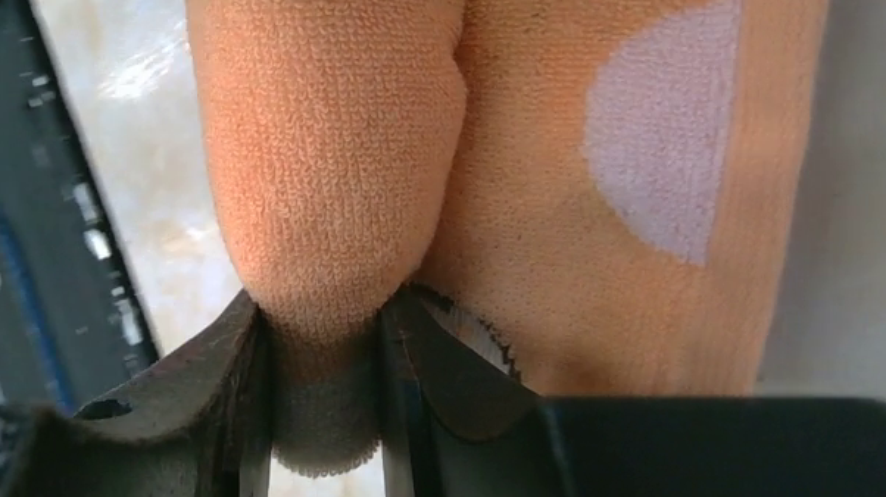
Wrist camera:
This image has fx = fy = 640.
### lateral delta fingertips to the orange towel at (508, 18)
In the left-right direction, the orange towel is displaced from the claw by 3.3 cm to the right.

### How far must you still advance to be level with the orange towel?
The fingertips would draw level with the orange towel after a forward move of 1.9 cm.

